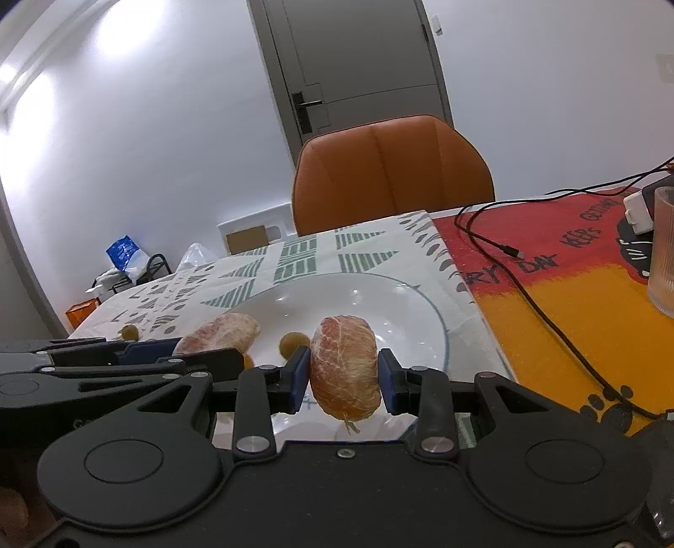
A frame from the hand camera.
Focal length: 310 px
Is the distance from the camera to the spot at (346, 73) greater than the distance to the spot at (533, 364)? (yes/no)
yes

Find the depth of the spot at (395, 71).
4.4 feet

Tell me the distance from the viewpoint to the spot at (144, 223).
5.5 feet

what's the real distance the spot at (237, 251) to the spot at (144, 223)
2.3 feet

Distance of the spot at (121, 92) from the lens?
4.2 feet

If I'm looking through this camera, how far away is the spot at (237, 251)?
5.7 feet

What distance separates the spot at (121, 92) from the spot at (395, 71)?
5.3 feet

What's the depth to the spot at (117, 161)?
4.9 feet

